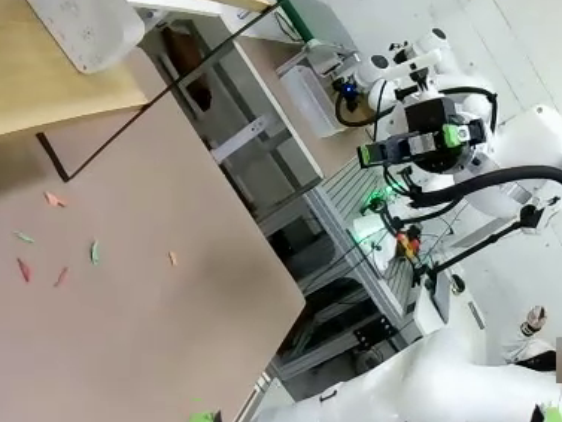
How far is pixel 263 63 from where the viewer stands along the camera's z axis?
77.24 inches

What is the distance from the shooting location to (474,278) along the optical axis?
3.36 metres

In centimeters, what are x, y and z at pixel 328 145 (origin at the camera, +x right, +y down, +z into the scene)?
(18.0, -25.4, 206.9)

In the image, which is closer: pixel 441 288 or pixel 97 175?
pixel 97 175

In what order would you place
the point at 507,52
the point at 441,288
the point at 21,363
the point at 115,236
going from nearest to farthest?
the point at 21,363 < the point at 115,236 < the point at 441,288 < the point at 507,52

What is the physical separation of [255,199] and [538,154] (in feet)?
8.49

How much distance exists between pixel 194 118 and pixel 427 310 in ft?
6.24

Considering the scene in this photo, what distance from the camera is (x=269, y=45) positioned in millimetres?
2112

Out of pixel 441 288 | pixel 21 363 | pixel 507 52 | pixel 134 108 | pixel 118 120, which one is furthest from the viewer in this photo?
pixel 507 52

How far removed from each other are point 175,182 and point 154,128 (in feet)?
0.35

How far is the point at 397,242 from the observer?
2.06 m

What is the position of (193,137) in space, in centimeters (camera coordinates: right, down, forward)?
(-16.6, -13.8, 100.4)

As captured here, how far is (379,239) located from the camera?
6.477 feet

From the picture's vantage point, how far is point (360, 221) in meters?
2.02

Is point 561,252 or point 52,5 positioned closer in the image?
point 52,5

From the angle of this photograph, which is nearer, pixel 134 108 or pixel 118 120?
pixel 134 108

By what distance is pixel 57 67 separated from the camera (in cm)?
49.4

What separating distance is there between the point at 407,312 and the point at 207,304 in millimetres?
1395

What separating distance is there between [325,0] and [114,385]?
3.22 m

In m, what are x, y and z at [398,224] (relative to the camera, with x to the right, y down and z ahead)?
(0.447, 0.048, 2.026)

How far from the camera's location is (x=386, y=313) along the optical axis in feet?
6.45

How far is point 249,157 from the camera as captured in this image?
11.288 ft

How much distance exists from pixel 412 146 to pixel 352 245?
1.28 m
